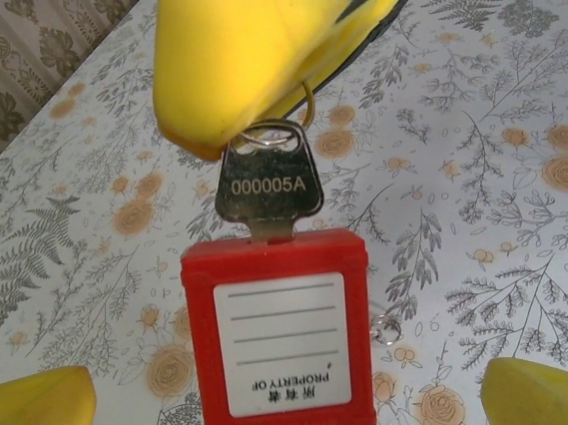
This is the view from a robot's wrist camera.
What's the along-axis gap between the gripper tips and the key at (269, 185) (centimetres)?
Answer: 1 centimetre.
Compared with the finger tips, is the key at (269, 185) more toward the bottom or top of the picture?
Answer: The key at (269, 185) is nearer the top of the picture than the finger tips.
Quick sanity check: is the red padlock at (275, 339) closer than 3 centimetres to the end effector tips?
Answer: Yes.
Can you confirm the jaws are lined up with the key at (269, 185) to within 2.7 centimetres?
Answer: No.
